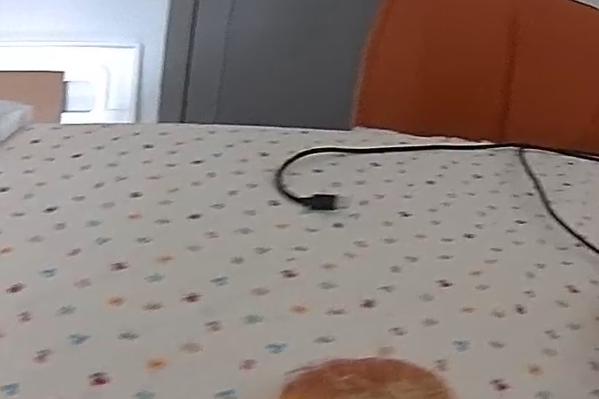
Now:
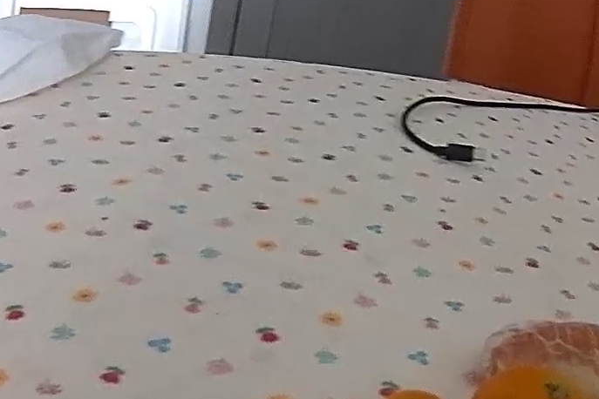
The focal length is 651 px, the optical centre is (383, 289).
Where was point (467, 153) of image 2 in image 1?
[330, 202]
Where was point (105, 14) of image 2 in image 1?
[60, 74]
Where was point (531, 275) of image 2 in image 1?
[364, 315]
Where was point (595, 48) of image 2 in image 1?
[512, 82]
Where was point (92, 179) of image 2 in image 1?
out of view
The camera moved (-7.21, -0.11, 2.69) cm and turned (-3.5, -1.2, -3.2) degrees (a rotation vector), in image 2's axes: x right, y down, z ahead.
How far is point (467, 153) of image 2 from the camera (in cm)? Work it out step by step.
Match in image 1: (330, 202)
Lens distortion: small
Corrected for the turn = (330, 202) rotated by (3.5, 1.2, 3.2) degrees = (349, 159)
Parallax in x = 349 - 467 = -118 px
Pixels from centre = 349 - 383 = -34 px
Depth = (focal length * move right - pixels from centre * move ahead) / parallax = (651 * (-7.21) - (-34) * 2.69) / (-118) = (-4693.71 - (-91.46)) / (-118) = -4602.25 / (-118) = 39.0 cm
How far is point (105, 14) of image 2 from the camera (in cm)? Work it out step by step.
Match in image 1: (60, 74)
Lens distortion: too large to triangulate
Estimated depth: about 140.7 cm
